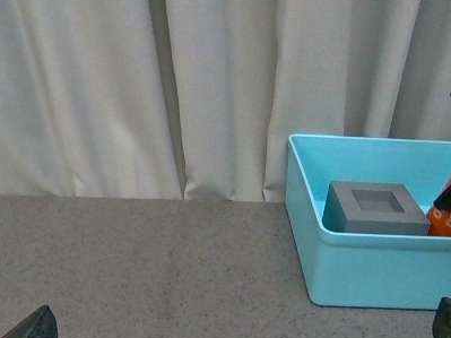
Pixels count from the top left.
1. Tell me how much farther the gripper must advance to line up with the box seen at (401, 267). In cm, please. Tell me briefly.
29.0 cm in the pointing direction.
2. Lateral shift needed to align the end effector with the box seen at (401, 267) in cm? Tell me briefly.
19.3 cm right to line up with the box seen at (401, 267).
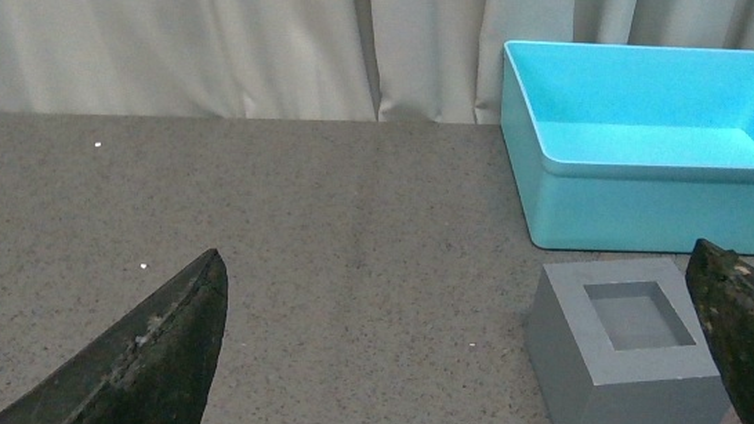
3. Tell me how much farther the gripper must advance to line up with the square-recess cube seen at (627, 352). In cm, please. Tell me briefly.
13.1 cm in the pointing direction.
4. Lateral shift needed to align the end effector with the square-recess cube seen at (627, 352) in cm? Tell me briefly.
11.7 cm right to line up with the square-recess cube seen at (627, 352).
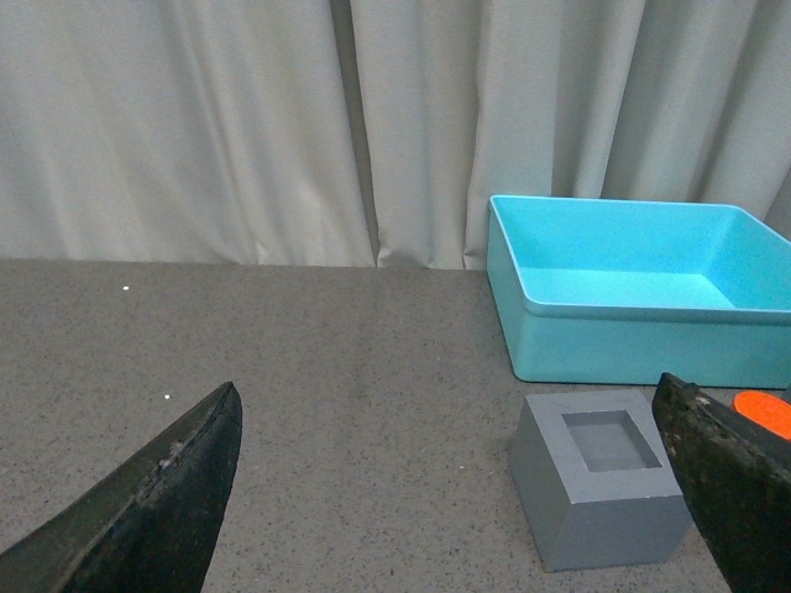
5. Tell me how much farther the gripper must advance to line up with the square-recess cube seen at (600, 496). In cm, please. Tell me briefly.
11.7 cm in the pointing direction.
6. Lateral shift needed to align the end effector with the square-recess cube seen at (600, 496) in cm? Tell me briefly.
11.3 cm right to line up with the square-recess cube seen at (600, 496).
